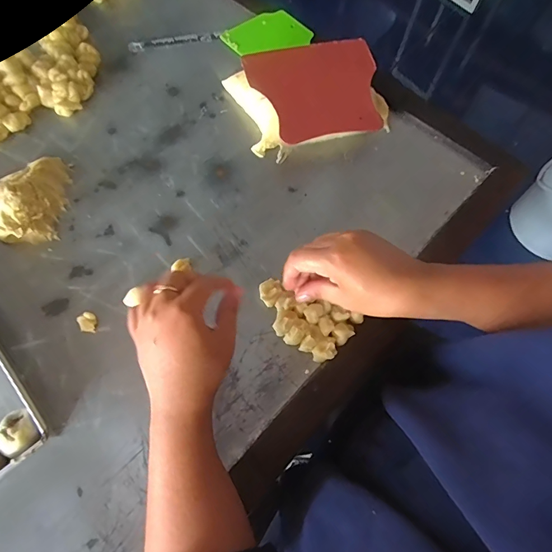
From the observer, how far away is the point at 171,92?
55.1 centimetres

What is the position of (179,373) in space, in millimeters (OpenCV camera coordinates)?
(-79, 80, 320)

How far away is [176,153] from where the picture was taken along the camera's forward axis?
514 millimetres

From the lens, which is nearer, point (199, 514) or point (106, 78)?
point (199, 514)

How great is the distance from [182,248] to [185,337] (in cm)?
15.7

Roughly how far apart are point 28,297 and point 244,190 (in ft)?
0.89

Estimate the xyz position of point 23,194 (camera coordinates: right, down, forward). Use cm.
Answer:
(-27.5, -8.9, 42.5)

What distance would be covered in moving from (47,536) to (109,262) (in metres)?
0.26

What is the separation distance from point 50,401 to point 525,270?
0.44 metres

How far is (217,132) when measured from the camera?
0.53 metres

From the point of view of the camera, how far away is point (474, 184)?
0.51m

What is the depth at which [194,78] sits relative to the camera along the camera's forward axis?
56.1 cm

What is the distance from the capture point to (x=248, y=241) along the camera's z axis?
1.539 feet

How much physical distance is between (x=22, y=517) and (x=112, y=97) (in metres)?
0.50

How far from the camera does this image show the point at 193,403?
12.51 inches

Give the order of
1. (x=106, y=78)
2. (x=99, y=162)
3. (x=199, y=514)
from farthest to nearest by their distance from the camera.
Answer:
(x=106, y=78) > (x=99, y=162) > (x=199, y=514)

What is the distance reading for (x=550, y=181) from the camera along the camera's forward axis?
1113mm

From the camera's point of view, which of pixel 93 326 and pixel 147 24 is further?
pixel 147 24

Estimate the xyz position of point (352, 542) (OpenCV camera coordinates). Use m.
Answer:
(0.045, 0.159, 0.235)

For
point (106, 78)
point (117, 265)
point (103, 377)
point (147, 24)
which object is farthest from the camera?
point (147, 24)

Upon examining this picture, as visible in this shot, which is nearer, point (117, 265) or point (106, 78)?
point (117, 265)

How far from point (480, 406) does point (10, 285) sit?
0.45m

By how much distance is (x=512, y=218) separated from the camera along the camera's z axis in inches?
50.13
